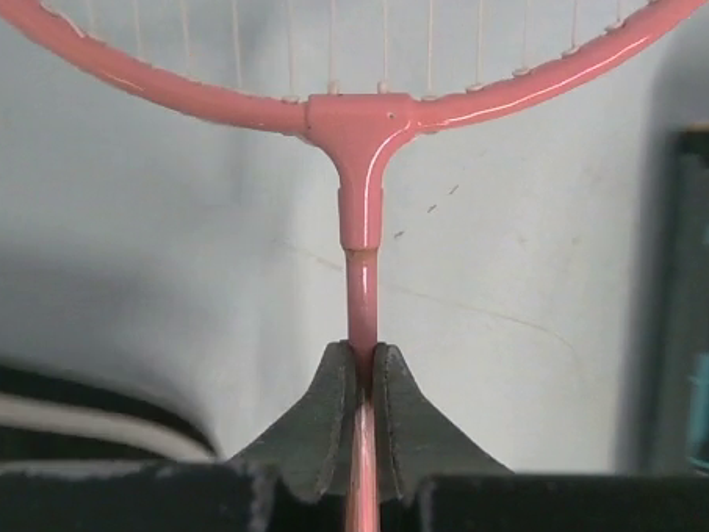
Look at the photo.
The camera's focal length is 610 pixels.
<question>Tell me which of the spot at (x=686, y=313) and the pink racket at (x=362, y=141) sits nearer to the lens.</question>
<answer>The pink racket at (x=362, y=141)</answer>
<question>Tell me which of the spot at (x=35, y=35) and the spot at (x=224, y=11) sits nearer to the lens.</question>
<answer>The spot at (x=35, y=35)</answer>
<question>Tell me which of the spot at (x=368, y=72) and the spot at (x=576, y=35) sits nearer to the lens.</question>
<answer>The spot at (x=368, y=72)</answer>
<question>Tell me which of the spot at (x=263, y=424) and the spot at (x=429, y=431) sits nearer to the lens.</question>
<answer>The spot at (x=429, y=431)</answer>
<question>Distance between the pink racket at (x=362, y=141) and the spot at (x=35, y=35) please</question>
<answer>62 millimeters</answer>
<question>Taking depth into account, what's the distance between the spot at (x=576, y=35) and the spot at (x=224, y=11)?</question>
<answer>133 millimeters</answer>
